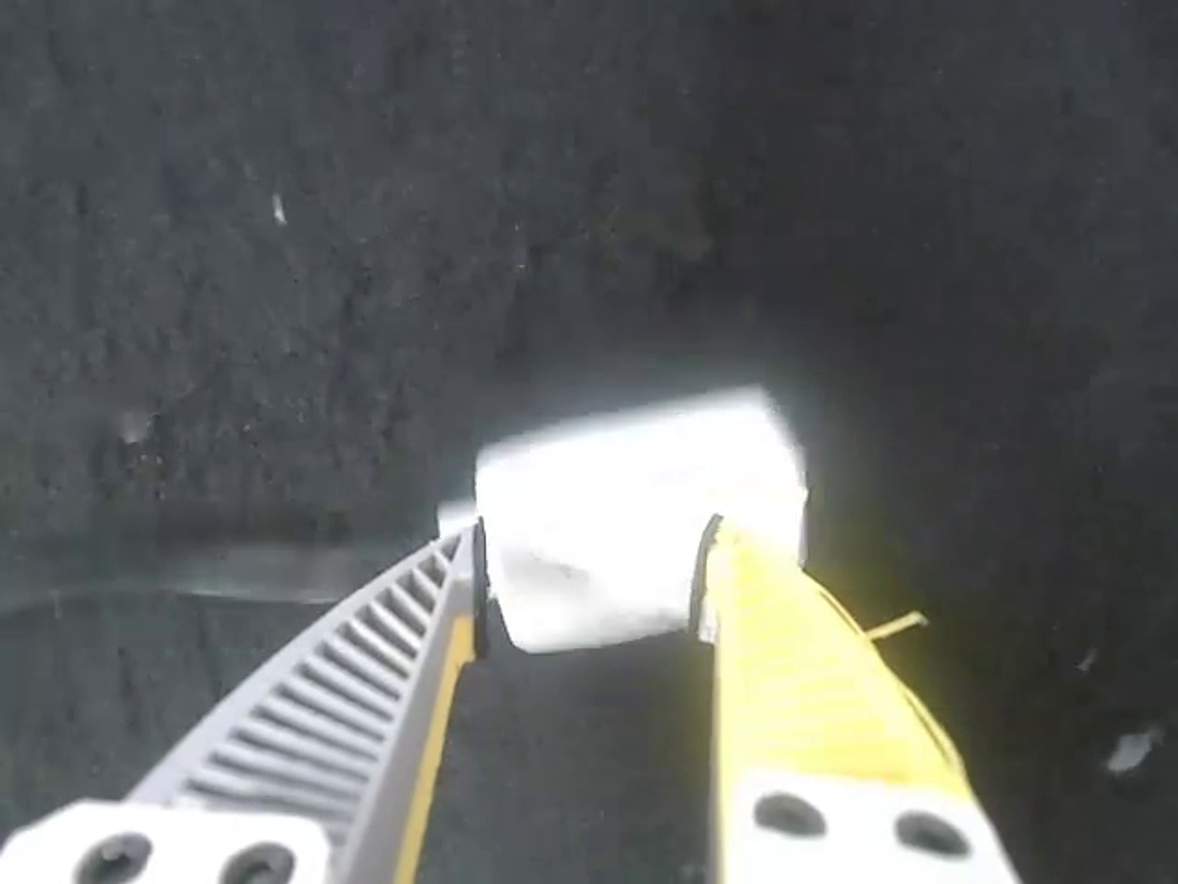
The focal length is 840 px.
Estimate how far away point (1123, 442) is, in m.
0.152
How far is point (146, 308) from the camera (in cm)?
15.2
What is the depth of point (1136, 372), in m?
0.152
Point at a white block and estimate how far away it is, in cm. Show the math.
Position in the image: (635, 507)
Opposite edges: (622, 412), (669, 629)
Size in pixels = √((669 - 622)² + (629 - 412)²) = 222 px
Actual size ≈ 3.9 cm
Distance = focal length · actual size / size in pixels = 840 · 3.9 / 222 = 14.8 cm
